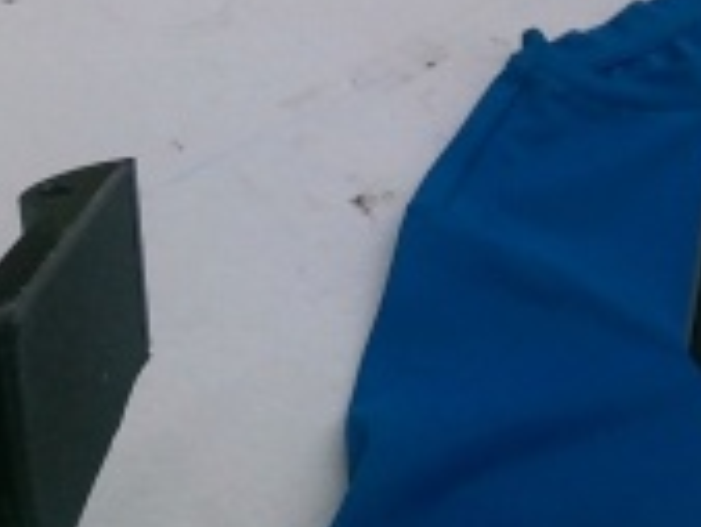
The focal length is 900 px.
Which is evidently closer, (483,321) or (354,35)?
(483,321)

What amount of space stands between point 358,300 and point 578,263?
61 millimetres

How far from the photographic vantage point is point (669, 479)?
204 mm

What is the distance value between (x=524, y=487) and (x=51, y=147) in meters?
0.163

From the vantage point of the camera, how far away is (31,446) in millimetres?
77

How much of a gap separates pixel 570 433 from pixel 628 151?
10.9 cm

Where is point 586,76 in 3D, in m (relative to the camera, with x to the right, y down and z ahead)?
(0.079, -0.063, 0.300)

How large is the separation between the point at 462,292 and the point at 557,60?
0.115m

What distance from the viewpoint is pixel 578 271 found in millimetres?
243

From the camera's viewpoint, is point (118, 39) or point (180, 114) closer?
point (180, 114)

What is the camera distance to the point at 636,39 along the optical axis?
12.80 inches

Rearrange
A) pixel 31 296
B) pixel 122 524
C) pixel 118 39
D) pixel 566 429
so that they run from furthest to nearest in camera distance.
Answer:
pixel 118 39
pixel 566 429
pixel 122 524
pixel 31 296

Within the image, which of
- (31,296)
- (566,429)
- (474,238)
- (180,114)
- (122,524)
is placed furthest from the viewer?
(180,114)

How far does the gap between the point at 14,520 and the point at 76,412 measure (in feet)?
0.039

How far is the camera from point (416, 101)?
294 millimetres

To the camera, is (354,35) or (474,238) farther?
(354,35)

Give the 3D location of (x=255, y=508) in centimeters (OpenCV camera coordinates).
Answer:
(-2.0, 5.1, 19.2)

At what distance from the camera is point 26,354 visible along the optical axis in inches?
2.98

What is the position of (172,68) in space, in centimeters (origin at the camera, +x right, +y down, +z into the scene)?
(-5.9, -6.5, 29.4)

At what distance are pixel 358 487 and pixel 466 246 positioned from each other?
3.04 inches

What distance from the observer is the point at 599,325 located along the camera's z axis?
23.0cm

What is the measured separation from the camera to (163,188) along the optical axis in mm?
255

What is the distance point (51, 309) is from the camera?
0.081 metres
